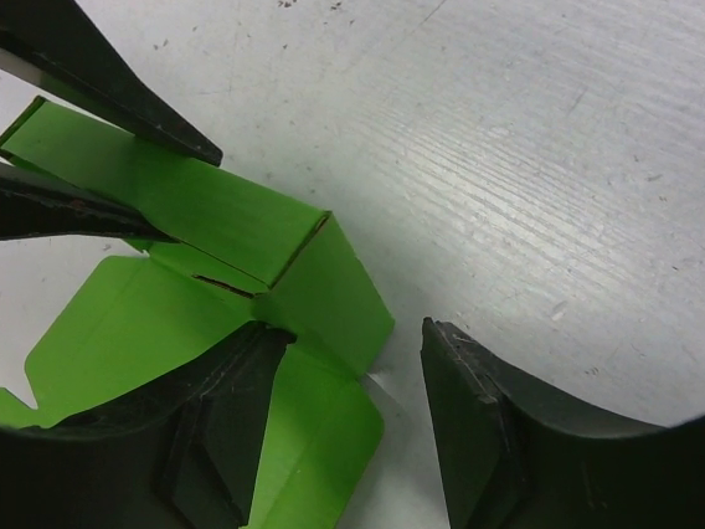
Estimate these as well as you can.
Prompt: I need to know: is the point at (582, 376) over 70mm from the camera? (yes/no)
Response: Yes

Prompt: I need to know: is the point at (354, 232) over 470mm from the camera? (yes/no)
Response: No

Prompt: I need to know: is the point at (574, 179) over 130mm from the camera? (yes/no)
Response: Yes

